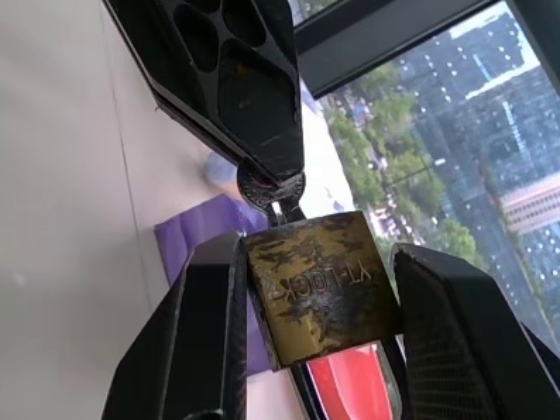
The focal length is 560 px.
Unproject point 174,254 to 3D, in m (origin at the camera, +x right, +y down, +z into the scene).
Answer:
(-0.065, 0.027, 0.336)

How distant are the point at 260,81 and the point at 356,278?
0.128 ft

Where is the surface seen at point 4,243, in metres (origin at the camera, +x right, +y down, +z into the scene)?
(-0.116, 0.014, 0.223)

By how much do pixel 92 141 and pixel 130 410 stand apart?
28.9 centimetres

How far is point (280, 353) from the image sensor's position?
0.093m

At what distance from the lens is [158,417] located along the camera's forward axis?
0.193ft

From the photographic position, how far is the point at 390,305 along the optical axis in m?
0.099

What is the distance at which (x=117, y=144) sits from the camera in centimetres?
35.2

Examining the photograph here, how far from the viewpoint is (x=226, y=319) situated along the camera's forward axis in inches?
2.77

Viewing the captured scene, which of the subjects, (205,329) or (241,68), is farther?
(241,68)

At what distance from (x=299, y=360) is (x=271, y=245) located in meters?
0.021

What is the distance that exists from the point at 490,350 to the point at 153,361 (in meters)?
0.040

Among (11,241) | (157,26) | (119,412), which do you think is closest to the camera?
(119,412)

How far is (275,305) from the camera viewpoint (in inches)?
3.78

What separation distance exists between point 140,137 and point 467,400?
0.349 m

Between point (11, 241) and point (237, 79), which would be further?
point (11, 241)

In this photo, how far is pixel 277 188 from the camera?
0.365 ft

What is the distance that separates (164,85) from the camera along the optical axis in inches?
3.70

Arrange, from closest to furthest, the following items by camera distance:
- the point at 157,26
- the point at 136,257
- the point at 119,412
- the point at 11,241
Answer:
the point at 119,412 → the point at 157,26 → the point at 11,241 → the point at 136,257

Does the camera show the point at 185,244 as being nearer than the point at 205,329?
No

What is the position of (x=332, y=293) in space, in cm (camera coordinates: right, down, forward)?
(0.9, 1.5, 9.8)

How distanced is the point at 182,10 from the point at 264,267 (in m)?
0.046

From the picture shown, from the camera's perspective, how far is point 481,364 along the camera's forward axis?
6.6cm
